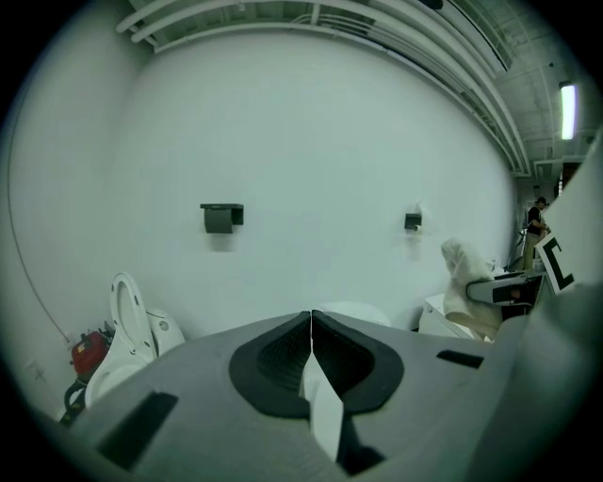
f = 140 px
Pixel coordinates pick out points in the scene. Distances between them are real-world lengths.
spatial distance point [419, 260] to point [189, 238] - 148.0 cm
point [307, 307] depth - 80.0 cm
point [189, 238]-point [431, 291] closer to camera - point [189, 238]
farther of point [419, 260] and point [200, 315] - point [419, 260]
